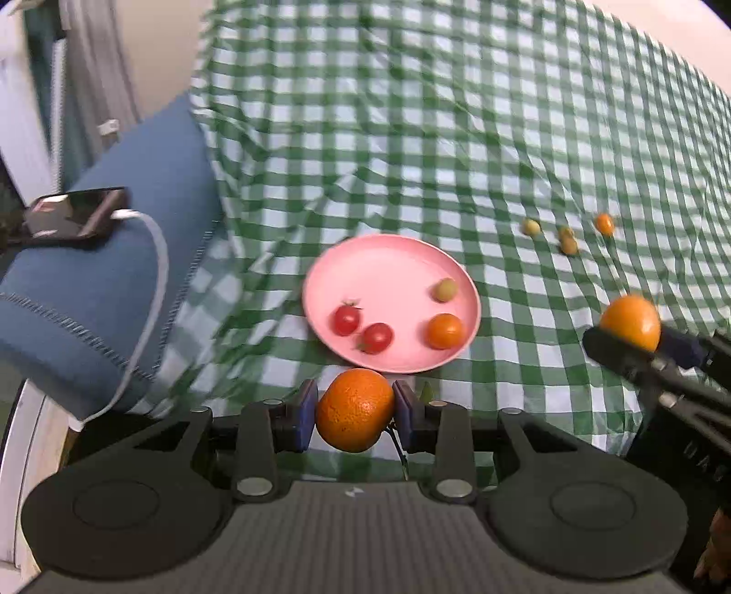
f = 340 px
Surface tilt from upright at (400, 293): 89°
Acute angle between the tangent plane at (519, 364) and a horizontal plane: 0°
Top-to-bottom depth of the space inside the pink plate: 0.021 m
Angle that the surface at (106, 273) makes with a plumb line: 47°
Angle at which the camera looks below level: 51°
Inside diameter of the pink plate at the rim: 0.188 m
